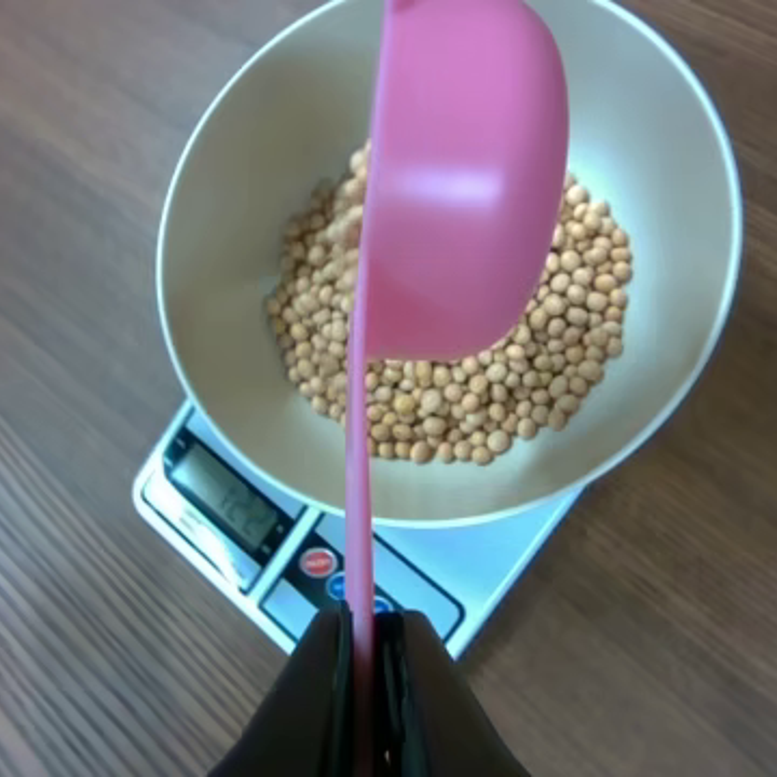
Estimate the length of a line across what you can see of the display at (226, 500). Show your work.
Physical span ≈ 5.0 cm
Edges: (180, 460), (267, 535)
Span in the image = √((267 − 180)² + (535 − 460)²) = 115 px
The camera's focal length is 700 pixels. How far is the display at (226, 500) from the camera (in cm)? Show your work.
Distance from the camera = focal length × physical span / span in the image = 700 × 5.0 / 115 = 30.4 cm
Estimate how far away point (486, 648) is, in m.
0.270
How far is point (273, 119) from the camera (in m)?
0.240
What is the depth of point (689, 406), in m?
0.266
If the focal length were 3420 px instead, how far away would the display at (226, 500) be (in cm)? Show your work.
Distance from the camera = focal length × physical span / span in the image = 3420 × 5.0 / 115 = 148.7 cm
